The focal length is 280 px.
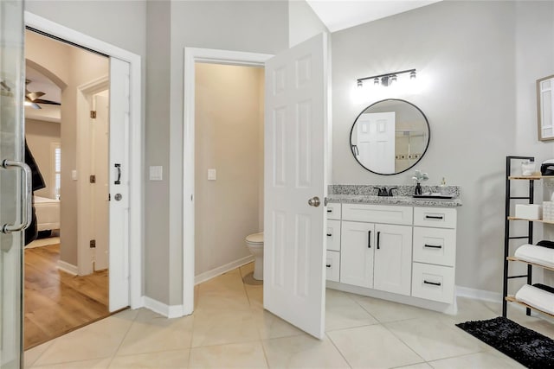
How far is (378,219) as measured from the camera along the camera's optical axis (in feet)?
7.98

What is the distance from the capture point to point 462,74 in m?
2.57

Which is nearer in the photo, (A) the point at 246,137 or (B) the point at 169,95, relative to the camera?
(B) the point at 169,95

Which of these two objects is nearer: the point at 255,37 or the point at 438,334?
the point at 438,334

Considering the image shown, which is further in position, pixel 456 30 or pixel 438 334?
pixel 456 30

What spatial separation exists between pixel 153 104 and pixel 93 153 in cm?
138

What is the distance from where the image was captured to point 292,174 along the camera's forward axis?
201 cm

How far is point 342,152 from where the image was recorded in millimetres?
3162

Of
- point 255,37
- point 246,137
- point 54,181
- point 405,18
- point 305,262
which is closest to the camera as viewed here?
point 305,262

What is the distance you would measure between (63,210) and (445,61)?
425 cm

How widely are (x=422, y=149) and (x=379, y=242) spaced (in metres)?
1.05

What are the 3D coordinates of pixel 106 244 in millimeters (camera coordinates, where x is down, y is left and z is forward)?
(678, 1940, 3215)

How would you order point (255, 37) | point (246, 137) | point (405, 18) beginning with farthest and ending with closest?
1. point (246, 137)
2. point (405, 18)
3. point (255, 37)

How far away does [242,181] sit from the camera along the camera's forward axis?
3.43 m

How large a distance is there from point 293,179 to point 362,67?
5.88 feet

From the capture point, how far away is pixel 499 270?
244 centimetres

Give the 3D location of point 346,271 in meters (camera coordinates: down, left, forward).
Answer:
(0.79, -0.63, 2.56)

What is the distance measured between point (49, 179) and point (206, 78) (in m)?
5.74

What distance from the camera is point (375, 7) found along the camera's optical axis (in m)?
2.79

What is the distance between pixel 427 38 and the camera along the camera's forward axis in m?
2.72

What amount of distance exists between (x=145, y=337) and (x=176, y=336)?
7.7 inches

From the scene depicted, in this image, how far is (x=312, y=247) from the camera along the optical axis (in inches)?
74.2

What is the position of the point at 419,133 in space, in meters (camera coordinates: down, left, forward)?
(-0.50, -1.39, 2.76)
